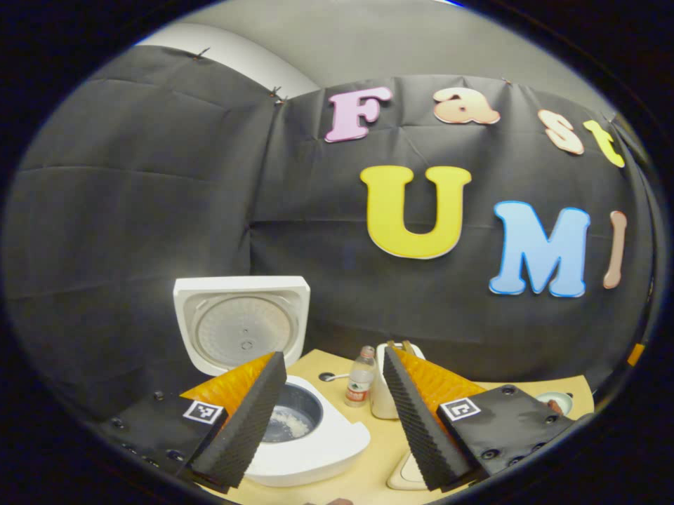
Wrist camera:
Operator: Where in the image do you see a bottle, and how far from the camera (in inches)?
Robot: 360,377, 19.7 inches
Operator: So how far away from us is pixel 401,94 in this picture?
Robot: The camera is 26.2 inches from pixel 401,94.
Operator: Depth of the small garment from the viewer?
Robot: I don't see any small garment in this image.
